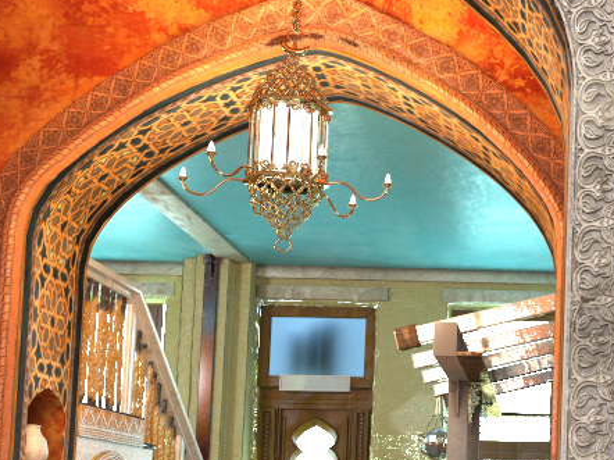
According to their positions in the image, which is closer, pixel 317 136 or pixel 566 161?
pixel 566 161

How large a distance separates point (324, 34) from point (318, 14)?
0.44 ft

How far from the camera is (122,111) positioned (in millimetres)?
8937

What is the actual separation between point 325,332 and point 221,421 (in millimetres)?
1817

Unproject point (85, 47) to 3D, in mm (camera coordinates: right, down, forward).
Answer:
(-1441, -1188, 9164)

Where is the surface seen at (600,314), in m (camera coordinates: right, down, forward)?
(1.18, 0.33, 4.84)

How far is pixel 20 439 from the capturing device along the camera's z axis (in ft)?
28.8

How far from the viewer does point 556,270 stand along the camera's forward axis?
29.6 ft

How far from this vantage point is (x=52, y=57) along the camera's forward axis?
9.18 meters

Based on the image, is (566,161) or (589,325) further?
(566,161)

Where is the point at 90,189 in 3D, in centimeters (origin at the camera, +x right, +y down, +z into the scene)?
(-150, -25, 955)

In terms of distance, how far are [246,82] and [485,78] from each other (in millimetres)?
1748

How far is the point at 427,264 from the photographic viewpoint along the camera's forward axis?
52.6ft

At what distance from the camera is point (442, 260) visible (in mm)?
15704

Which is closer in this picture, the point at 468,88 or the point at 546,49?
the point at 546,49

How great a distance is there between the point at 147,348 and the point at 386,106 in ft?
11.5

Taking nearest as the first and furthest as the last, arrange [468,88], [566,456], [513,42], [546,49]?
[566,456] < [546,49] < [513,42] < [468,88]

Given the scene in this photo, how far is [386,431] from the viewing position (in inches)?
626

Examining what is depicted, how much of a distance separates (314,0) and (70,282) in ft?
9.16

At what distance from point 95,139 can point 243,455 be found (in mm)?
7806

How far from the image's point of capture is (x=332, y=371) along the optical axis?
16.4 m

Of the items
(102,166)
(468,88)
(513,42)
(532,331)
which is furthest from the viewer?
(532,331)

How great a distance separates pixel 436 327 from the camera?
9.14 m
